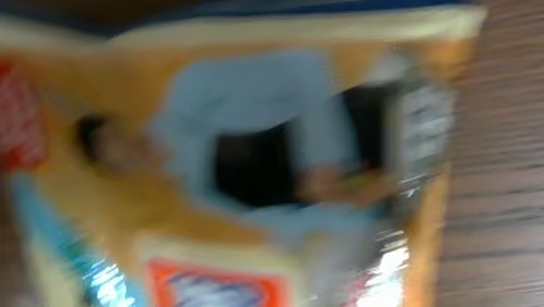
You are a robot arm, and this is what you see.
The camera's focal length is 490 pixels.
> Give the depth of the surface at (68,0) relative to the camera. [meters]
0.153 m
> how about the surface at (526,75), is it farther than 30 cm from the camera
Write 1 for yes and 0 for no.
0
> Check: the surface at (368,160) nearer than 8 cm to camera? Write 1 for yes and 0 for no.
0
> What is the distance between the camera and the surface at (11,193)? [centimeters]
17.2 cm
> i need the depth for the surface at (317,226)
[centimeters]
12.1 cm
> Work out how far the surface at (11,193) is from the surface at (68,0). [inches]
2.7 in
